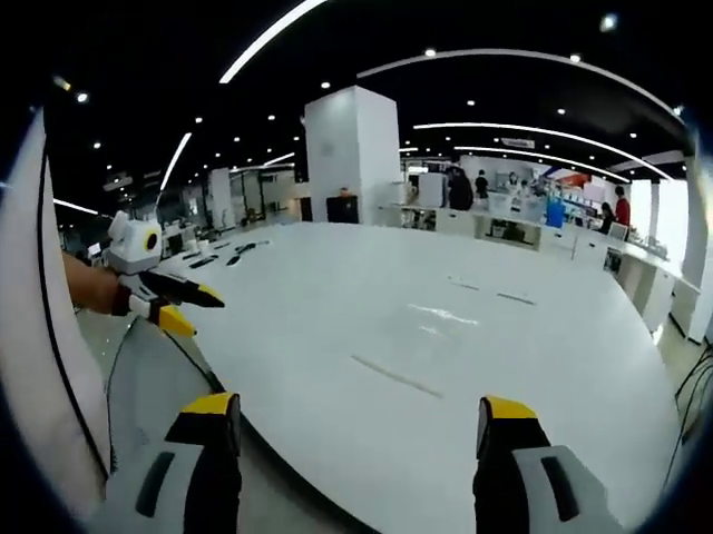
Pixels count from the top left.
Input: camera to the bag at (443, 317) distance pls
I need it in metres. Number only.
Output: 0.47
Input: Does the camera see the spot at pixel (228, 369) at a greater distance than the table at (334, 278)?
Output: No.
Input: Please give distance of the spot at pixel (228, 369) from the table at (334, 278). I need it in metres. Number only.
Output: 0.42
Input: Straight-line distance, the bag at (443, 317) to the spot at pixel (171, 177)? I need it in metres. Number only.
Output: 7.31
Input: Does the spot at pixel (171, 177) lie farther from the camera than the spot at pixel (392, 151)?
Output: Yes.
